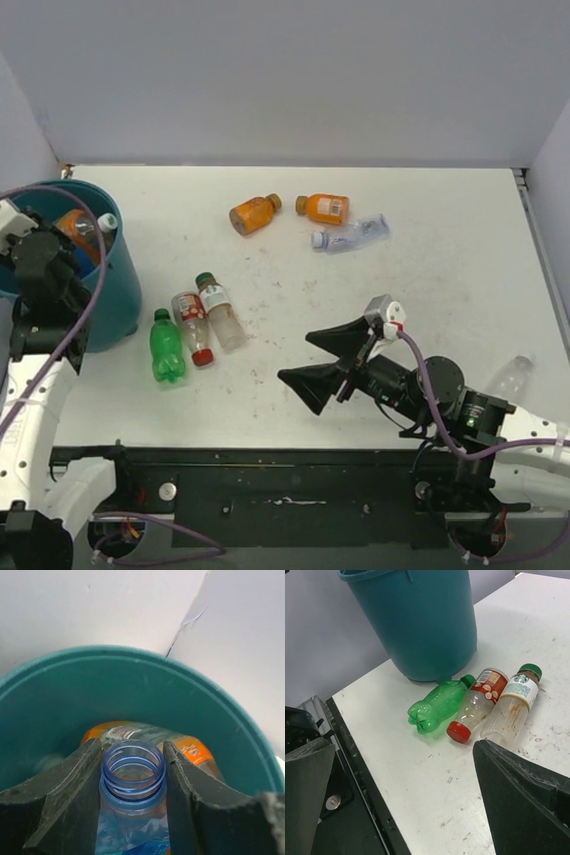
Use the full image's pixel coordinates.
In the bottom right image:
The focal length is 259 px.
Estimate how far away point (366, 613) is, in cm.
48.7
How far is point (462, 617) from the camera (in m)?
0.482
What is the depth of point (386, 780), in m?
0.458
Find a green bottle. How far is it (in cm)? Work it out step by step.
Position in the image: (437, 704)
Opposite edges: (433, 689), (453, 714)
Size in the image = sqrt((453 - 433)**2 + (714 - 689)**2) = 32 px
Actual size ~ 6.1 cm
Distance = focal length * actual size / size in the image = 259 * 6.1 / 32 = 49.4 cm
